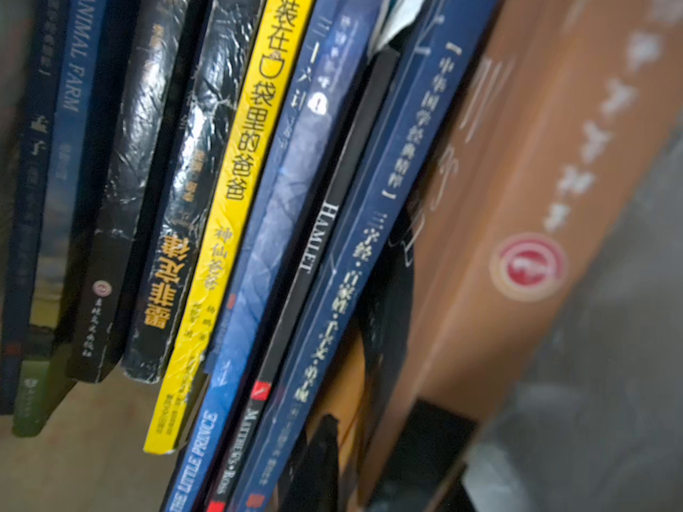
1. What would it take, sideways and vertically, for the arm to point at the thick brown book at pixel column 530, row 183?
right 2.1 centimeters, then up 7.1 centimeters
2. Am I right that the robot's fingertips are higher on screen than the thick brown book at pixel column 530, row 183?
no
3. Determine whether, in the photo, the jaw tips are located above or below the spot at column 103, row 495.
above
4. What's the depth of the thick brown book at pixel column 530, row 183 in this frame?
4.8 centimeters
